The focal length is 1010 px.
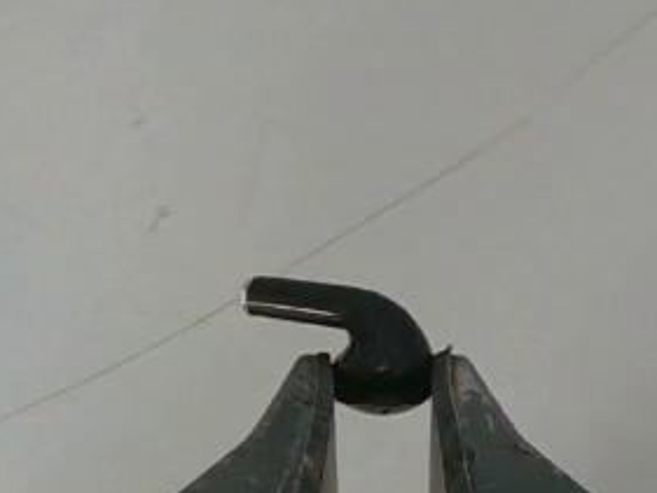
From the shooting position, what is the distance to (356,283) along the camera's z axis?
275 mm

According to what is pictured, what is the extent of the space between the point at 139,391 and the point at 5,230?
0.06 m

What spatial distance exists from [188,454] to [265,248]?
0.216 ft

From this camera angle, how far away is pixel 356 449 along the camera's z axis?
287 millimetres

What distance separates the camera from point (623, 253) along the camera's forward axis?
0.27m

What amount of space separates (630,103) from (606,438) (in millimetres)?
94

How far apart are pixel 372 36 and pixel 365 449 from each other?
115mm

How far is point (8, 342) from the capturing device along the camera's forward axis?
287 millimetres

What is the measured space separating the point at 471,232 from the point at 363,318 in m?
0.13

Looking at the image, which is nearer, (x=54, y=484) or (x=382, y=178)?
(x=382, y=178)

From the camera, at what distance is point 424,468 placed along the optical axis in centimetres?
28.6

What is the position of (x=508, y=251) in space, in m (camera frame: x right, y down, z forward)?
(0.049, 0.001, 0.269)

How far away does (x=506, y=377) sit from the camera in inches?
10.96

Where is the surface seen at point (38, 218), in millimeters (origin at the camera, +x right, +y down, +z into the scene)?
(-78, -7, 278)

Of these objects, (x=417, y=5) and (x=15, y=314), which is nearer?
(x=417, y=5)

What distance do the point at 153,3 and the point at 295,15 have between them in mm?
37

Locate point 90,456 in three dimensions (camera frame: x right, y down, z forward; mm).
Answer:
(-68, 61, 294)

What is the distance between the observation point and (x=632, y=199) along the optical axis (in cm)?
26.4

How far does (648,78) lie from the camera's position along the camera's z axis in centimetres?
25.6

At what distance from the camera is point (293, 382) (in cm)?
13.1

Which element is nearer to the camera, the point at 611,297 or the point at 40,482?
the point at 611,297
